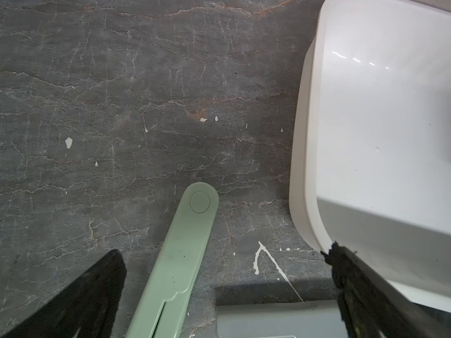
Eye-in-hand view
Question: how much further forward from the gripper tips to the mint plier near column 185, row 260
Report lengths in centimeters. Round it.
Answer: Approx. 4 cm.

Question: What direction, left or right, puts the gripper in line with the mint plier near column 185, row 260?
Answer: Left.

